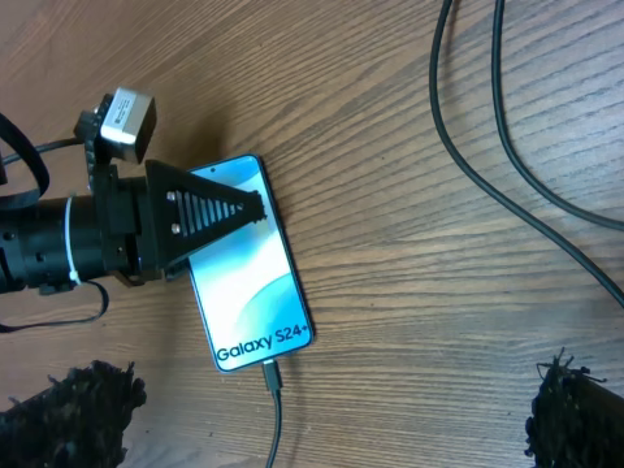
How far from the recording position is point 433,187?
0.870ft

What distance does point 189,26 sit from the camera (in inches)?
15.30

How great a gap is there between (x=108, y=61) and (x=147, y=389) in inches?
14.03

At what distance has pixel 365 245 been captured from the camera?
29.6 centimetres

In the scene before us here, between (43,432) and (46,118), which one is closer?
(43,432)

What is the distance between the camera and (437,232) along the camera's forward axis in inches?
10.46

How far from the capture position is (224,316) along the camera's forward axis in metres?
0.33

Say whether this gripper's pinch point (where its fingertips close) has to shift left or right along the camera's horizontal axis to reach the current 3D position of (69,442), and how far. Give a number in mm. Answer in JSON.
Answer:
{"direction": "left", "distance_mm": 49}

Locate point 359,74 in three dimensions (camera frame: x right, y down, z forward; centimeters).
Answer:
(3.3, -11.1, 29.0)

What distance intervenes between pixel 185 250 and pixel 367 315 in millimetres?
132

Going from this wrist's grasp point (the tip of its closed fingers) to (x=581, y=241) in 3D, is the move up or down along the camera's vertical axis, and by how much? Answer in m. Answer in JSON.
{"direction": "up", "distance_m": 0.031}

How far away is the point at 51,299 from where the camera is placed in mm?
576

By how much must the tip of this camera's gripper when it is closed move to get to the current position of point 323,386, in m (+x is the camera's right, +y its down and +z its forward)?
(0.004, 0.084, 0.231)

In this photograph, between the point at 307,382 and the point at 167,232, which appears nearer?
the point at 167,232

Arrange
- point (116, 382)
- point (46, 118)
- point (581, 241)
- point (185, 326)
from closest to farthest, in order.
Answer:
1. point (116, 382)
2. point (581, 241)
3. point (185, 326)
4. point (46, 118)

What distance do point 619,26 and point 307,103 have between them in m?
0.20

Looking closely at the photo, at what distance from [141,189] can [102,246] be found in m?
0.04

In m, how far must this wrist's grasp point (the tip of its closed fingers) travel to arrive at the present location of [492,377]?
0.20

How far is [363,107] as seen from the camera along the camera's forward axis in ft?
0.95

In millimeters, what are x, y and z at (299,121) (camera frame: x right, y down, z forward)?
(-9, -86, 323)

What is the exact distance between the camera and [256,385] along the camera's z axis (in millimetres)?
367

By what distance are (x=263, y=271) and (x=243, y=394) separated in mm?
126

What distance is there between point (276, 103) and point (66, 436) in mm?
294

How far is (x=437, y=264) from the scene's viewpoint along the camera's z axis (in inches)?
10.52

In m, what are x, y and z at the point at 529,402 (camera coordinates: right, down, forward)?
(0.128, 0.099, 0.239)

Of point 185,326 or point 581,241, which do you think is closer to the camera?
point 581,241

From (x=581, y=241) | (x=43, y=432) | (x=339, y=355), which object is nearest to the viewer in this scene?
(x=43, y=432)
